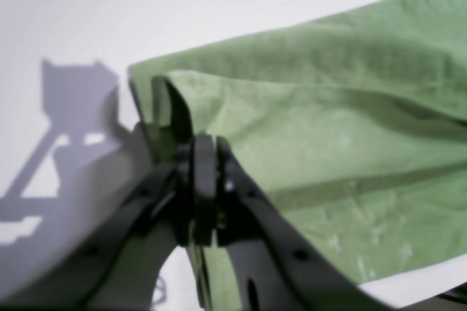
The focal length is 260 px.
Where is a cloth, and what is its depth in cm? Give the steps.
Position in the image: (348, 99)
Edges: (311, 22), (374, 279)
Apparent size = sqrt((374 - 311)**2 + (279 - 22)**2) = 265 px
True size ~ 17.8 cm
Depth = focal length * true size / apparent size = 260 * 17.8 / 265 = 17.5 cm
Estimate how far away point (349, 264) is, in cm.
17.3
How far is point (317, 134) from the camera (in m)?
0.17
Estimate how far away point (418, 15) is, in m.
0.18
